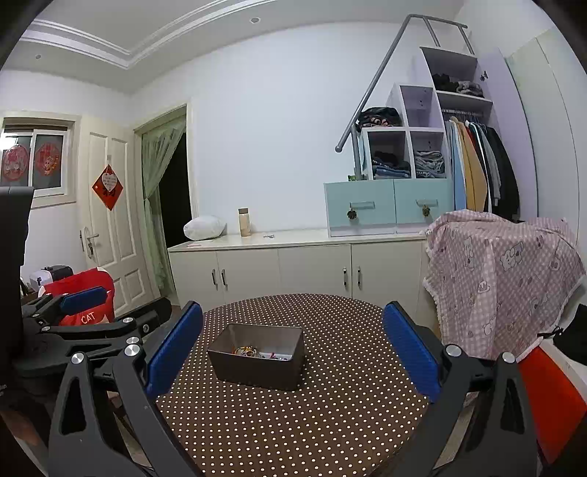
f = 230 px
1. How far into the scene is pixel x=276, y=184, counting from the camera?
around 159.2 cm
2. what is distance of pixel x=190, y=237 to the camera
around 156.3 cm
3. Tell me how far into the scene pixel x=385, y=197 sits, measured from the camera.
around 110.8 cm
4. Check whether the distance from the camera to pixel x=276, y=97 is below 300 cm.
yep
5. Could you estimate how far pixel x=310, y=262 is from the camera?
around 115.3 cm
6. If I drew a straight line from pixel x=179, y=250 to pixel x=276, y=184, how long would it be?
around 81.0 cm
